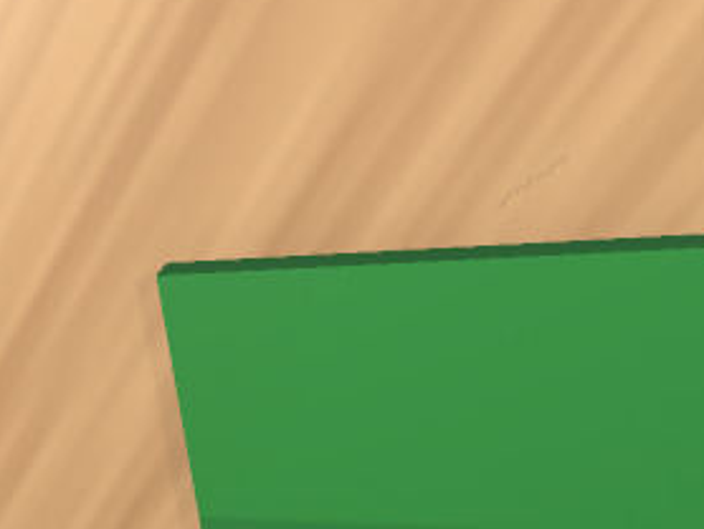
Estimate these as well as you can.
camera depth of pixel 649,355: 113 mm
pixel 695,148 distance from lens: 107 mm
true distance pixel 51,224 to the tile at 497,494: 65 mm
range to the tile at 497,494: 122 mm
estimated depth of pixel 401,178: 113 mm
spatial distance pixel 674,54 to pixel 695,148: 11 mm
